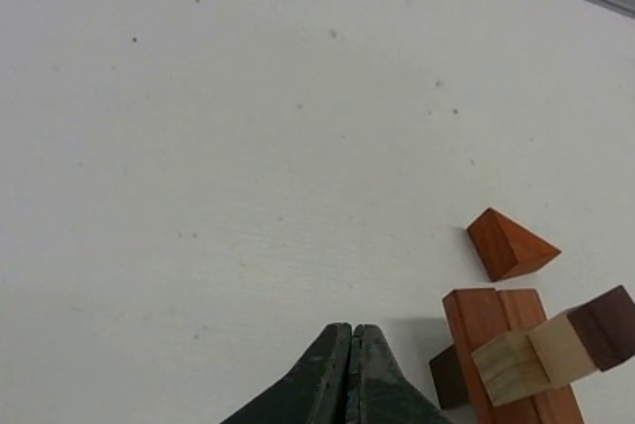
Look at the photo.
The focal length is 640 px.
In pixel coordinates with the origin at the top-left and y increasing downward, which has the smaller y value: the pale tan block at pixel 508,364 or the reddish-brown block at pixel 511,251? the reddish-brown block
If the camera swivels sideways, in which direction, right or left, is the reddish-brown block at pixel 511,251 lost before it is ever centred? left
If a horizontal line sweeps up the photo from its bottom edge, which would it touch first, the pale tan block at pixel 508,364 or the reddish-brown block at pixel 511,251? the pale tan block
